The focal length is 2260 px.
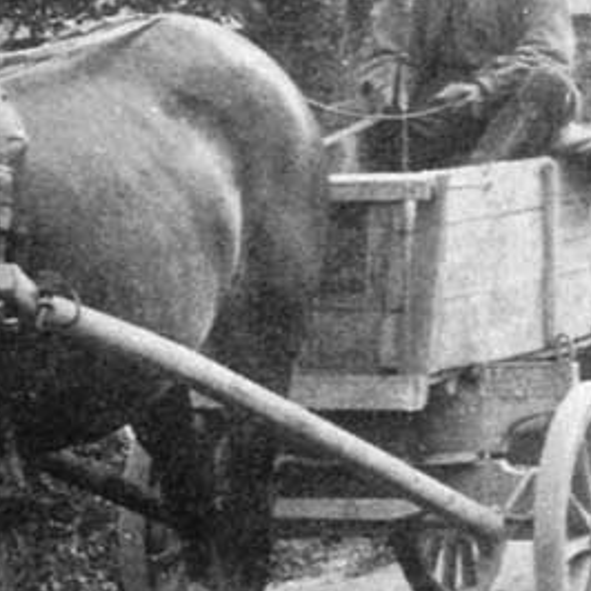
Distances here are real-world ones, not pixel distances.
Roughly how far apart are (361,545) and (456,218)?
328 centimetres

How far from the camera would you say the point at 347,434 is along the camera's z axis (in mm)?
6077

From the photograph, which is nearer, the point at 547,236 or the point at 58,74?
the point at 58,74

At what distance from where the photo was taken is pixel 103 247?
5.49m

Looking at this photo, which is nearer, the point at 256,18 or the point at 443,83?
the point at 443,83

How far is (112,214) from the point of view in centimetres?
553

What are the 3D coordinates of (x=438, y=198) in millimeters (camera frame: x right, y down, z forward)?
(404, -273, 6397)

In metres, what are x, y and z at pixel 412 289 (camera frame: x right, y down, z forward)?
(0.33, -0.02, 6.47)

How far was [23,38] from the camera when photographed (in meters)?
11.6

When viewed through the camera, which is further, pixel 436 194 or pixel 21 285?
pixel 436 194

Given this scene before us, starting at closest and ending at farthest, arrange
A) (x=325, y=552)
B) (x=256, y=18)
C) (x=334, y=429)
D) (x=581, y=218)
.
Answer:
1. (x=334, y=429)
2. (x=581, y=218)
3. (x=325, y=552)
4. (x=256, y=18)

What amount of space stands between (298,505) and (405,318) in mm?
656

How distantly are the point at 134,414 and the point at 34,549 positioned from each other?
2.83 meters

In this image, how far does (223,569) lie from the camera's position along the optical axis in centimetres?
630

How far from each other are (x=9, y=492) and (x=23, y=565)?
0.64 metres

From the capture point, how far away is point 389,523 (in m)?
6.56

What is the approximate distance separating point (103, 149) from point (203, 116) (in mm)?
604

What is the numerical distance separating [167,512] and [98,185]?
47.8 inches

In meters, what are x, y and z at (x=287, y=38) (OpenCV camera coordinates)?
(-0.04, -1.35, 11.91)

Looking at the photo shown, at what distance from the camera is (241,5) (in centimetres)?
1133

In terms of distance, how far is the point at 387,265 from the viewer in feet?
21.4

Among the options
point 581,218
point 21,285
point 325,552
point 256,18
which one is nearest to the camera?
point 21,285

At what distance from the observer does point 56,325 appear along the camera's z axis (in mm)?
4996
